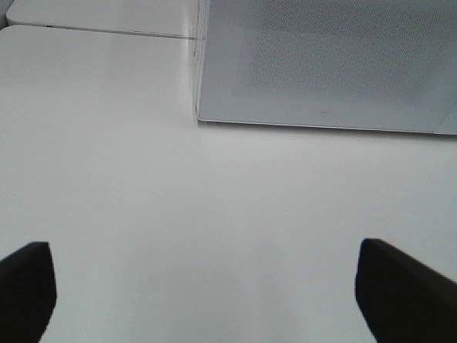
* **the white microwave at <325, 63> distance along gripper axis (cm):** 37.0
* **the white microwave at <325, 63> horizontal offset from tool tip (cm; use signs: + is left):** -14.6
